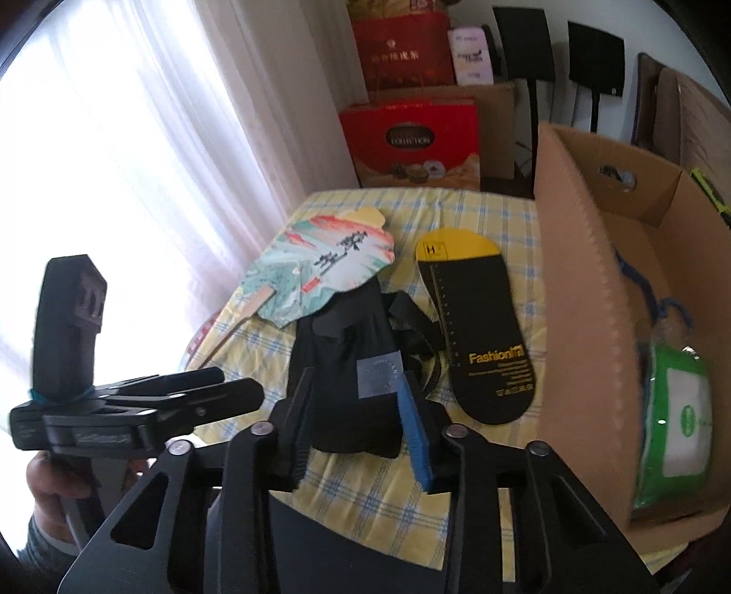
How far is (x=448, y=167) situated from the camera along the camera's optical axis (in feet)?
1.937

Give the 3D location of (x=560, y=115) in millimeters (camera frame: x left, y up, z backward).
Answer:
(-696, 651, -617)

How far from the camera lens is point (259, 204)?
17.46 inches

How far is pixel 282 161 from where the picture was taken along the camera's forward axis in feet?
1.324

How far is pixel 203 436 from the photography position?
0.219 m

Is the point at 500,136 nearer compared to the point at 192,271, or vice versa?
the point at 192,271

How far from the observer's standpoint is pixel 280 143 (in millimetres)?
383

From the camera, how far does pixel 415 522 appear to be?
14.4cm

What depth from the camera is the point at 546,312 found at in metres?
0.210

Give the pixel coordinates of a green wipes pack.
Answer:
(676, 420)

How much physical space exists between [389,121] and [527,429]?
0.631 meters

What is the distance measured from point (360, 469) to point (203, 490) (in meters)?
0.142

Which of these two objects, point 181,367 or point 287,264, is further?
point 181,367

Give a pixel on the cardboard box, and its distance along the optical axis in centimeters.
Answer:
(590, 329), 11.1 centimeters

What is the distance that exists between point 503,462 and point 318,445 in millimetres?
151

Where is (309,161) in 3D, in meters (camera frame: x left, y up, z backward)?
(0.092, 0.261, -0.466)

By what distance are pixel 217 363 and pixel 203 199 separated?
0.957ft

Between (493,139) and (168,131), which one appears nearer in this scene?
(168,131)

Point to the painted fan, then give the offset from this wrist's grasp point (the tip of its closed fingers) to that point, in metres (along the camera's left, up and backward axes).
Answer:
[319,270], offset (0.044, 0.073, -0.171)

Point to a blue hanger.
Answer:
(653, 299)

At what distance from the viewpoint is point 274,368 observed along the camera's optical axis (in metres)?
0.249
